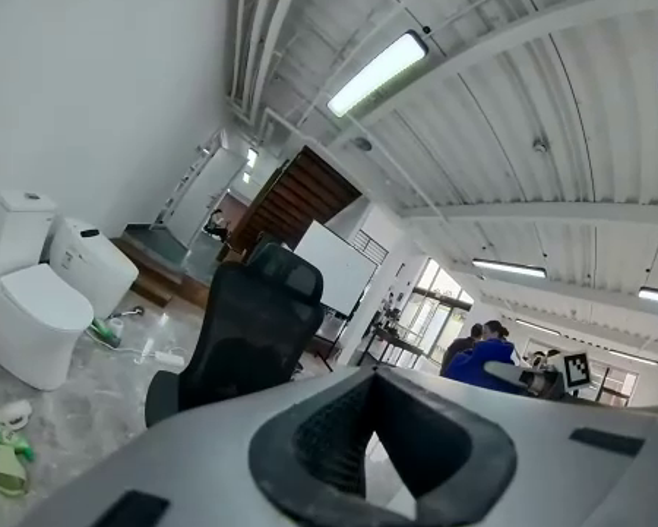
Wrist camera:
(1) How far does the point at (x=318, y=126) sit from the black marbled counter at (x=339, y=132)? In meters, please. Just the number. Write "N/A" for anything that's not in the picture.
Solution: N/A
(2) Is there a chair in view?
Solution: Yes
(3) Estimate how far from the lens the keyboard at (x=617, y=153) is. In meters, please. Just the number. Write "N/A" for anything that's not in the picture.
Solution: N/A
